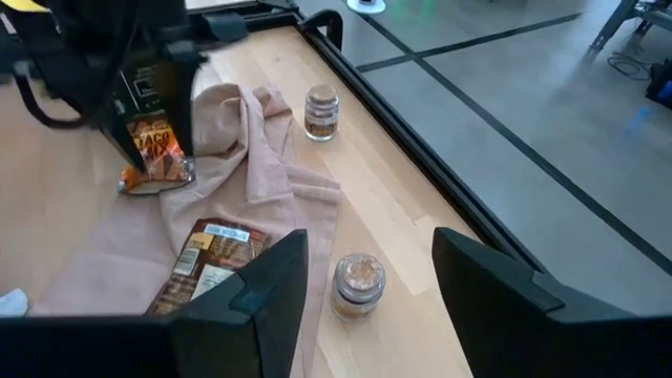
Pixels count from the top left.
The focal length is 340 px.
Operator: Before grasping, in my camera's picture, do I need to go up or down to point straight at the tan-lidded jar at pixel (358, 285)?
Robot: Down.
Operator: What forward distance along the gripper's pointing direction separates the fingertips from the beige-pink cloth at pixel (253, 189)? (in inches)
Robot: 9.2 in.
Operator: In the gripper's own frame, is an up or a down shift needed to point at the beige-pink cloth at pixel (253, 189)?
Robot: Down.
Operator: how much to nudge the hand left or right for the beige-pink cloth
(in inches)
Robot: Left by 3.8 in.
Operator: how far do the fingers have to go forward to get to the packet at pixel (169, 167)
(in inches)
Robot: 9.7 in.
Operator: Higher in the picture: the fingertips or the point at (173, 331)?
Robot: The fingertips.
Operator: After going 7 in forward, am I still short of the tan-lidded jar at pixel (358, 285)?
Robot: No.
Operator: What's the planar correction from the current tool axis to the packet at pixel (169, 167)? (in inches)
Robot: Left by 7.3 in, then down by 1.9 in.
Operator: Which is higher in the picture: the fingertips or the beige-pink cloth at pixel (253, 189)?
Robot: The beige-pink cloth at pixel (253, 189).
